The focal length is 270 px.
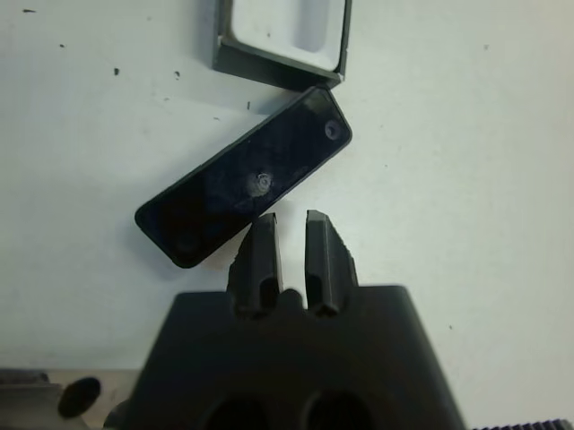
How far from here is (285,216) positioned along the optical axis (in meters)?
0.12

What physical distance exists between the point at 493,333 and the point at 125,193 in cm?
25.9

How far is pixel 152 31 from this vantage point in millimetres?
95

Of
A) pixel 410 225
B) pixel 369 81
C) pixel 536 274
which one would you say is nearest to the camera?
pixel 369 81

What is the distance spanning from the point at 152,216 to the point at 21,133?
0.159 feet

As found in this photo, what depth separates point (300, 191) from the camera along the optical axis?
12.6 cm

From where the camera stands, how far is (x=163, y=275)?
0.352ft

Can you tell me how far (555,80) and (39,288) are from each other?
0.33 m

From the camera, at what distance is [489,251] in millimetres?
189

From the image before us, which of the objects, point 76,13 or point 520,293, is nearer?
point 76,13

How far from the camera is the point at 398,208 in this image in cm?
15.1

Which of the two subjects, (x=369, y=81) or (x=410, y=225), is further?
(x=410, y=225)

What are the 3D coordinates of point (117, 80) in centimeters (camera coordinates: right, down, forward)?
(-6.3, -5.3, 9.3)

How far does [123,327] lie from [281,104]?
0.369 ft

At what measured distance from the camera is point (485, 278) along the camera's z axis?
0.19m

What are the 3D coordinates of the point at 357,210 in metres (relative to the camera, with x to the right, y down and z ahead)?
(0.032, -0.010, 0.140)

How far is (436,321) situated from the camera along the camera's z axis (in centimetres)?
17.7

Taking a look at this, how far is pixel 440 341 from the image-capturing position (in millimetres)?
182

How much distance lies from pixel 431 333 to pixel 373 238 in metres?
0.09

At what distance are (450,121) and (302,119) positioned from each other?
10.5 centimetres

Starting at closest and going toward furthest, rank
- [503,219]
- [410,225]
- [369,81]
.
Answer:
[369,81], [410,225], [503,219]

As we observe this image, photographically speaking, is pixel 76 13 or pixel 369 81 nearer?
pixel 76 13

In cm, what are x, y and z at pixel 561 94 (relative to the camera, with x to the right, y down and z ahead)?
(20.7, -10.6, 19.9)
